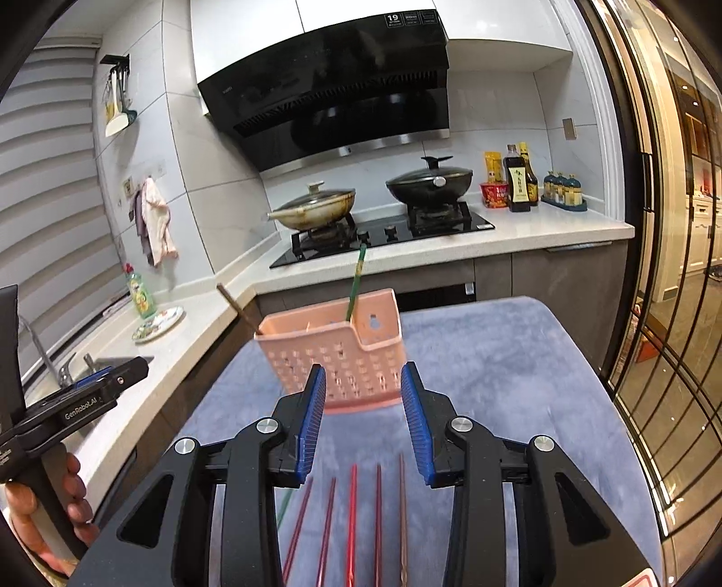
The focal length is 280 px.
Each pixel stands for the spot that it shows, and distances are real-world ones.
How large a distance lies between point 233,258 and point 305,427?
103.8cm

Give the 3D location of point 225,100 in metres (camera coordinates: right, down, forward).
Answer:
(-0.518, -0.762, 0.751)

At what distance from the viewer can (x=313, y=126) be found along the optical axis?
0.992 meters

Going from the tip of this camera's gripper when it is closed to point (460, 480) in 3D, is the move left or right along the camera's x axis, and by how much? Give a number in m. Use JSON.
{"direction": "right", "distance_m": 0.025}

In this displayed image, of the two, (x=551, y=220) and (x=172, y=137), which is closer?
(x=172, y=137)

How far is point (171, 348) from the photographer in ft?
1.827

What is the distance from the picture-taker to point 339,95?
848 millimetres

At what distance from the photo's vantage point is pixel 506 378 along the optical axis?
35.4 cm

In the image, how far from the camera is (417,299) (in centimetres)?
82.3

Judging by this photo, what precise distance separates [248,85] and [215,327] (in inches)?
33.58

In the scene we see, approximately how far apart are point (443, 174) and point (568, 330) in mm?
714

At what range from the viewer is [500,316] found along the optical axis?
0.486 metres

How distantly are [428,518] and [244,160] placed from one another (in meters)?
1.379

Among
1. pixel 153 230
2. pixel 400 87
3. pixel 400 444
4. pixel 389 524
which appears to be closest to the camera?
pixel 389 524

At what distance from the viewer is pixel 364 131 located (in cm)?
102.4

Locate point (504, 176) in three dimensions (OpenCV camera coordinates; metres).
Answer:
(0.665, -0.593, 1.095)

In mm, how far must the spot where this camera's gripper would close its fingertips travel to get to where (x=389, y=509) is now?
212

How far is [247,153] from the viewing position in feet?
3.477

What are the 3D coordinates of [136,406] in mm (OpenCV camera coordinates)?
(-427, 194, 372)

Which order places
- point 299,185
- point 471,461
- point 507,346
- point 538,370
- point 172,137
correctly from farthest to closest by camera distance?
point 299,185, point 172,137, point 507,346, point 538,370, point 471,461

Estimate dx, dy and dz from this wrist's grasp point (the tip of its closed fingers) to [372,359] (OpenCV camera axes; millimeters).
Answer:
(11, 33, 213)

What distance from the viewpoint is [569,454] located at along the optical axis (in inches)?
8.44

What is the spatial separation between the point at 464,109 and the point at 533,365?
1.188 m

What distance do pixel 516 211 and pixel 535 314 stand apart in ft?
2.156

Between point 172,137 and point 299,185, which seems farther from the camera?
point 299,185

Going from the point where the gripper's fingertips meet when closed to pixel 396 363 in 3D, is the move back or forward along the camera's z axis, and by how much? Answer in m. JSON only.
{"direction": "forward", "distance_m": 0.221}

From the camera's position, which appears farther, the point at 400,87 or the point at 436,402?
the point at 400,87
